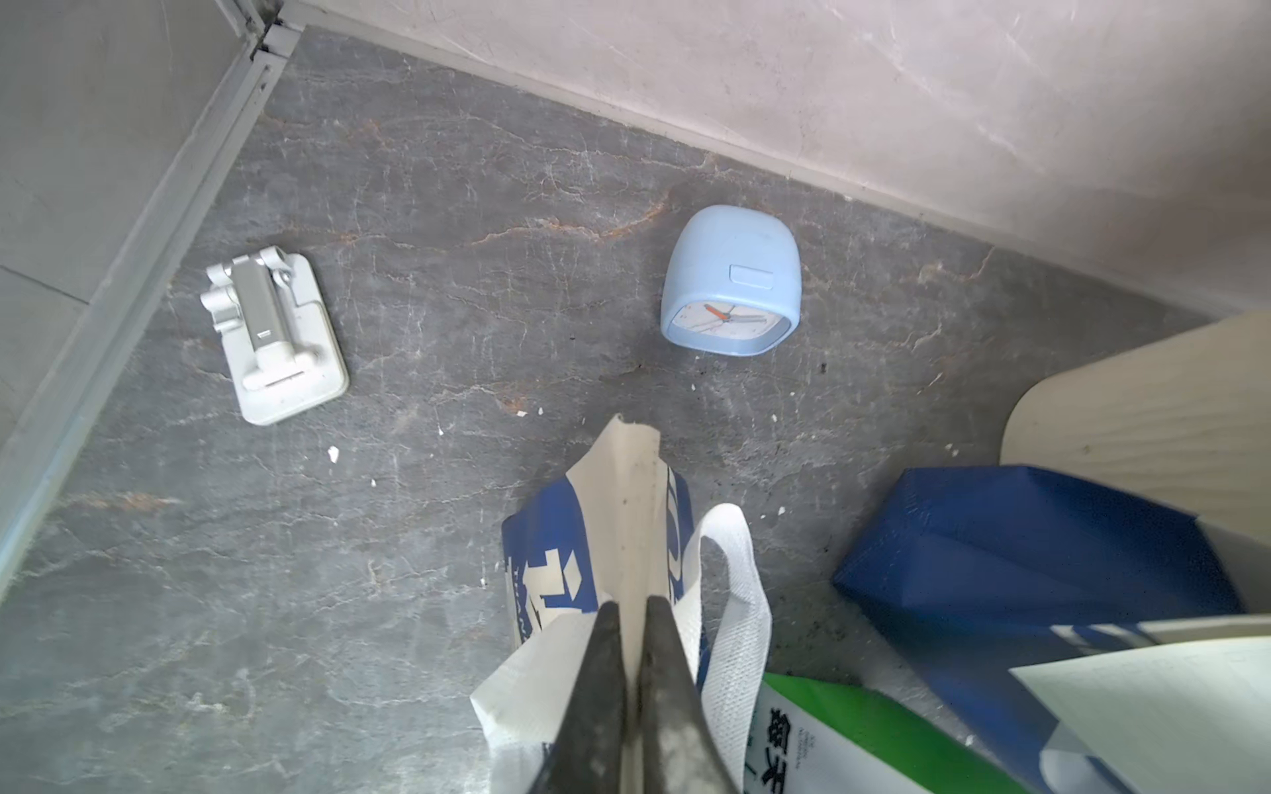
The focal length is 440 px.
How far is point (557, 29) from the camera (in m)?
0.394
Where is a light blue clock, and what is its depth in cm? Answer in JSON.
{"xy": [735, 274], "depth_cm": 28.9}
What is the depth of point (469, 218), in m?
0.373
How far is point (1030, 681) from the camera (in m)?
0.206
